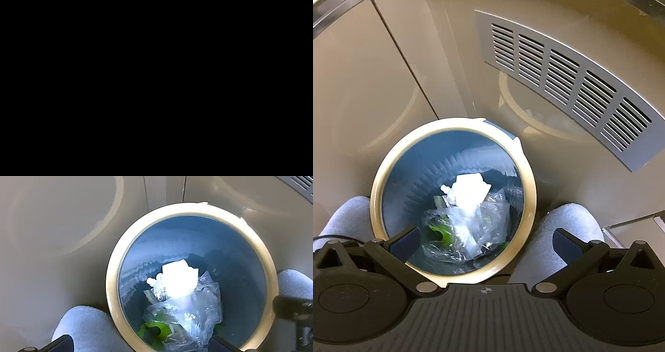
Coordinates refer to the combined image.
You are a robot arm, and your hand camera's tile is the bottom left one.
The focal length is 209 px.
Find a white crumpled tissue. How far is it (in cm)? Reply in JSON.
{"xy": [179, 279], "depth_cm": 49.8}
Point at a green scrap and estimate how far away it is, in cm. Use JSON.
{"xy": [165, 329], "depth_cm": 46.6}
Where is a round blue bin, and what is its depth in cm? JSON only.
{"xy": [243, 268], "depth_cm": 37.7}
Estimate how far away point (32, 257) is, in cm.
20.4
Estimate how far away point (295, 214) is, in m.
0.24
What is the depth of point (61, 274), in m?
0.27
